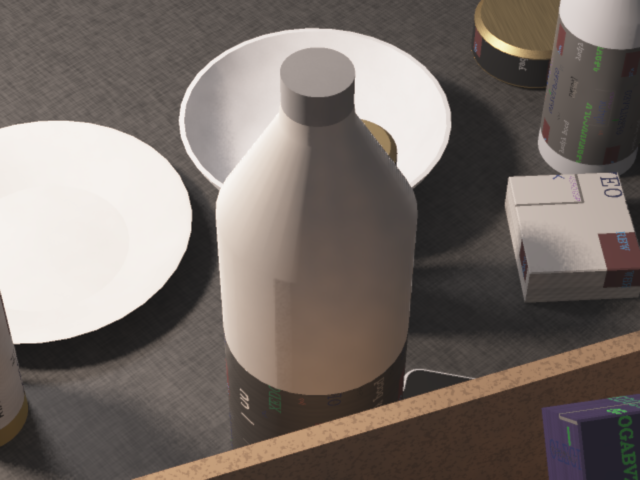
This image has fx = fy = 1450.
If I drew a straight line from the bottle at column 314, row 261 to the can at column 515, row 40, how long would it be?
46.3 cm
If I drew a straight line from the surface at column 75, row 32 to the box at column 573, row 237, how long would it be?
40.9 cm
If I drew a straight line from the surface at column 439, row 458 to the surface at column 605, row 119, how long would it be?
39.1 cm
